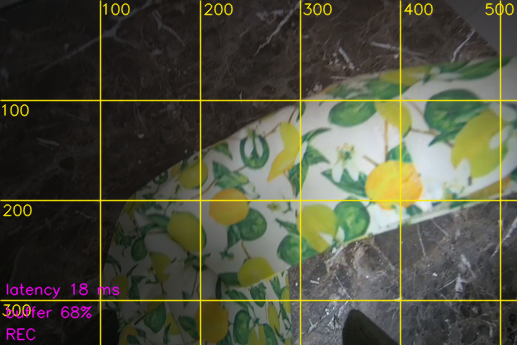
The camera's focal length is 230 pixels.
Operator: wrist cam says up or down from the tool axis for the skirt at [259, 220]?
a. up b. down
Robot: a
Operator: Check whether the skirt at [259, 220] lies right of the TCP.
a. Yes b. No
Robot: a
